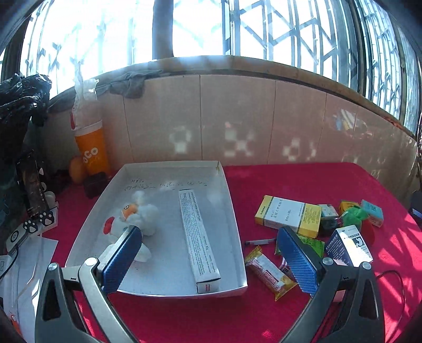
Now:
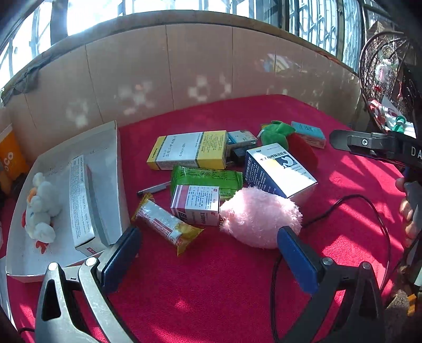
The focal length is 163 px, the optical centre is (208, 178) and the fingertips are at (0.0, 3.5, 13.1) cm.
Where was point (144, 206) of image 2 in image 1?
[257, 257]
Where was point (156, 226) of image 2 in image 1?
[267, 276]
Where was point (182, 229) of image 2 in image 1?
[285, 281]
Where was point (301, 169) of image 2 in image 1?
[366, 249]
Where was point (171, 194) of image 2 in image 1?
[275, 251]
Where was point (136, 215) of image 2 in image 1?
[248, 262]
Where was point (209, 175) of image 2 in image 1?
[304, 241]
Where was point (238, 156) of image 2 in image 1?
[324, 228]
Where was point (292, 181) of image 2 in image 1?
[360, 257]
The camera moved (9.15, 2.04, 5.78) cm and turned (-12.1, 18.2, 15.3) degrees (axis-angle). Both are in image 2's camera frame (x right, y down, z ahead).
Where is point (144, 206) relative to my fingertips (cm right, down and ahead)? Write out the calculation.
In image 1: (257, 257)
Lens distortion: too large to triangulate
Estimated depth ≈ 16.9 cm
Right of the camera ≈ -7.2 cm
Down from the camera ≈ 3.1 cm
From the fingertips = (right, down, depth) - fingertips = (-7.2, 3.1, 16.9) - (0.0, 3.5, 13.1) = (-7.2, -0.4, 3.8) cm
Between the fingers? no
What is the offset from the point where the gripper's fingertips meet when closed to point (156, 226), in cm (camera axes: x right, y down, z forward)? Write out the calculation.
In image 1: (267, 276)
Lens distortion: too large to triangulate
Estimated depth ≈ 15.2 cm
Right of the camera ≈ -5.2 cm
Down from the camera ≈ 4.8 cm
From the fingertips = (right, down, depth) - fingertips = (-5.2, 4.8, 15.2) - (0.0, 3.5, 13.1) = (-5.2, 1.3, 2.1) cm
Between the fingers? no
